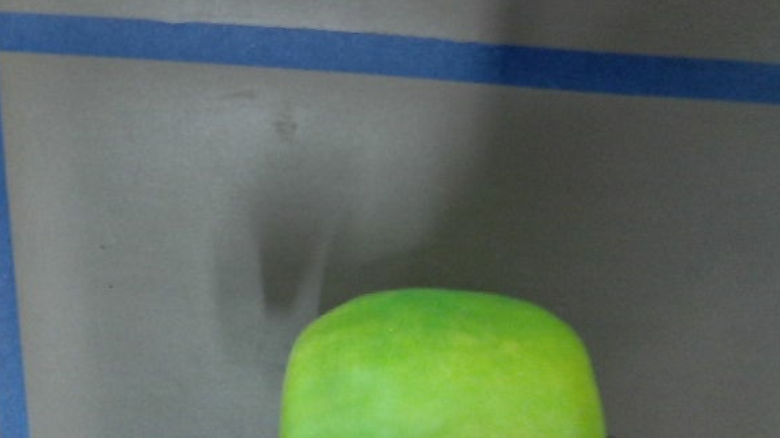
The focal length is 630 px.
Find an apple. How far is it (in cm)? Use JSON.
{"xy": [441, 418], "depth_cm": 12.2}
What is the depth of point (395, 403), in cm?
12.5
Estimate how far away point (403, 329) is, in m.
0.136
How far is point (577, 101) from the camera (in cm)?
16.1
